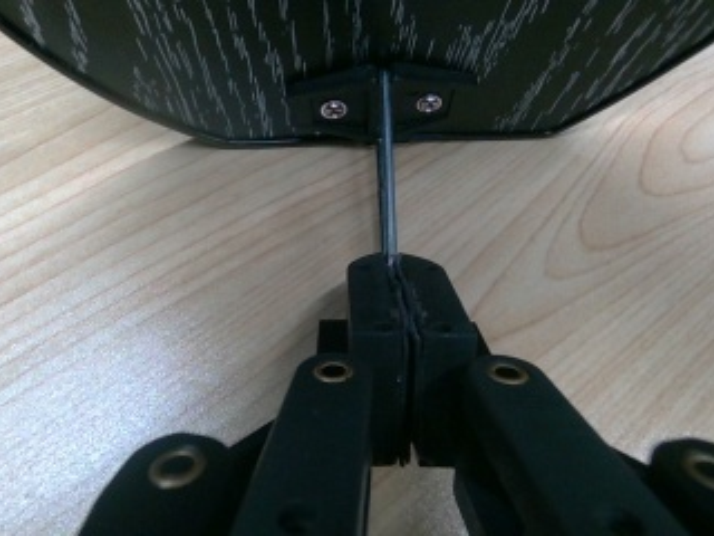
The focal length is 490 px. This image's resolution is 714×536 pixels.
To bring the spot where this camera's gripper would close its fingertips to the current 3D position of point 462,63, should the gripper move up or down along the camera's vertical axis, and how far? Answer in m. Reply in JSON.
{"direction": "up", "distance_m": 0.047}

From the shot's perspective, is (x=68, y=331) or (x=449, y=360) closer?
(x=449, y=360)

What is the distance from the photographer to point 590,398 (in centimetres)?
10.6

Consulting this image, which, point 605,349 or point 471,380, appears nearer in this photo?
point 471,380

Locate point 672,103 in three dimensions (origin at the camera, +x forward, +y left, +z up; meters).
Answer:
(0.160, -0.103, 0.054)

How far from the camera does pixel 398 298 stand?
0.278ft

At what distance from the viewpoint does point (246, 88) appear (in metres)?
0.11

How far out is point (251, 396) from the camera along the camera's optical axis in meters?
0.10

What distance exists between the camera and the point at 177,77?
108 millimetres

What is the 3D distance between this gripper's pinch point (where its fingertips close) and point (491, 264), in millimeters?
30

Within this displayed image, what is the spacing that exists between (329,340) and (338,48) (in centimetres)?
6.2

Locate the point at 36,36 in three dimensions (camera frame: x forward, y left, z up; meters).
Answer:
(0.087, 0.059, 0.043)

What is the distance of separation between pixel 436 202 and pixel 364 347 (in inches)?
2.71

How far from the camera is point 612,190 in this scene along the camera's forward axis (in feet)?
0.46

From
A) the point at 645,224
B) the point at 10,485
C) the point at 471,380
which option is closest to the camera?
the point at 471,380

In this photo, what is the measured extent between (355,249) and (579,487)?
8.2 cm

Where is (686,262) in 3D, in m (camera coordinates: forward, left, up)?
(0.126, -0.085, 0.001)

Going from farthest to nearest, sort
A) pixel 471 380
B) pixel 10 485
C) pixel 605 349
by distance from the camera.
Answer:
pixel 605 349
pixel 10 485
pixel 471 380

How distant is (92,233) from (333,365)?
8.5cm

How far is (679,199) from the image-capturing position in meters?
0.14

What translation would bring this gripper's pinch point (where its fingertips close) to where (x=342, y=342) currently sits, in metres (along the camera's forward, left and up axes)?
(-0.027, 0.009, -0.006)

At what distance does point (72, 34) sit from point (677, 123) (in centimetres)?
16.9

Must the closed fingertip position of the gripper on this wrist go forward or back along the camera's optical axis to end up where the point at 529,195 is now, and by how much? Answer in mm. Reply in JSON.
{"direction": "forward", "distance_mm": 23}

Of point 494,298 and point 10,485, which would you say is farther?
point 494,298

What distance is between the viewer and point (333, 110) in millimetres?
104

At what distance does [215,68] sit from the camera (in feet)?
0.35
